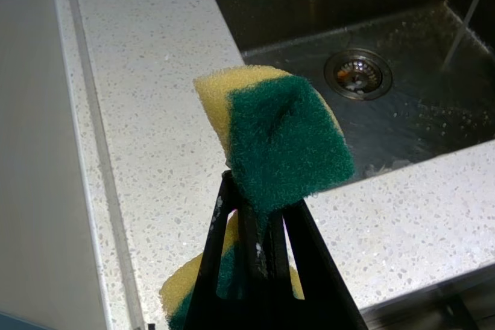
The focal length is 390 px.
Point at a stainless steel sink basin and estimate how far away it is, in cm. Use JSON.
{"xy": [418, 110], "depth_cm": 64.0}
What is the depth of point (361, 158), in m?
0.604
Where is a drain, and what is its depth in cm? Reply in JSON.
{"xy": [356, 70], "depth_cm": 68.3}
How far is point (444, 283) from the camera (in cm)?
29.5
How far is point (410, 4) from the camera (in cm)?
70.9
